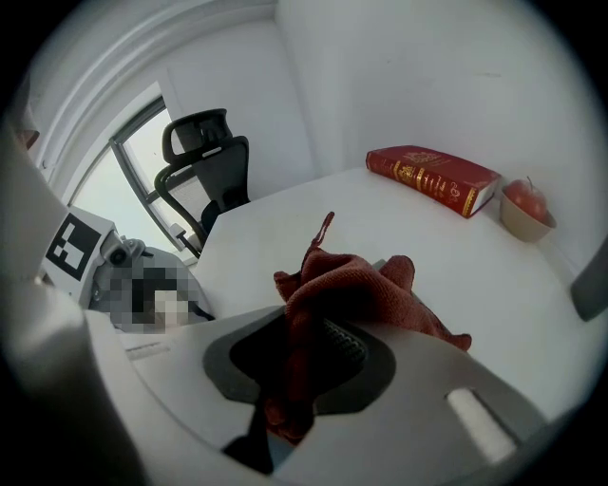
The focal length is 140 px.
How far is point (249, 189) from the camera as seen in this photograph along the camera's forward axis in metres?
1.270

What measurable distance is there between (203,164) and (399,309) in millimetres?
791

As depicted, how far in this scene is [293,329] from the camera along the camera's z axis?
0.083m

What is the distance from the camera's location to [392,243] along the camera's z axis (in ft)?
0.527

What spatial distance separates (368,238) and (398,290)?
0.112m

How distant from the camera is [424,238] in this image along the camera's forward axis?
0.497 feet

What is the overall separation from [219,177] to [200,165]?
0.144 m

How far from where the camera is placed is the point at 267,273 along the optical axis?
6.90 inches

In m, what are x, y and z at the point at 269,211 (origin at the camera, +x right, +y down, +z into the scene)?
(-0.075, -0.060, 0.301)

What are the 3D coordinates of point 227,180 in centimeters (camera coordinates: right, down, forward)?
(-43.0, -32.7, 71.6)

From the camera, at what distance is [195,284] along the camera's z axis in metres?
0.132

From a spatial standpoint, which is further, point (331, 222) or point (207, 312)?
point (331, 222)

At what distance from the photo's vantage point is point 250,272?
0.183 metres

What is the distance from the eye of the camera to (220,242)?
259 mm

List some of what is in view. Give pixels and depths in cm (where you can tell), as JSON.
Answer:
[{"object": "black office chair", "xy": [205, 158], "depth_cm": 48.5}, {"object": "red book", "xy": [432, 176]}, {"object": "dark red cloth", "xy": [353, 284], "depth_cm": 7.7}, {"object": "red fruit", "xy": [525, 196]}]

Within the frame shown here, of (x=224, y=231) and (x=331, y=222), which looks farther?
(x=224, y=231)

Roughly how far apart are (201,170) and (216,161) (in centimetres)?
7.9

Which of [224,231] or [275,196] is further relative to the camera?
[275,196]
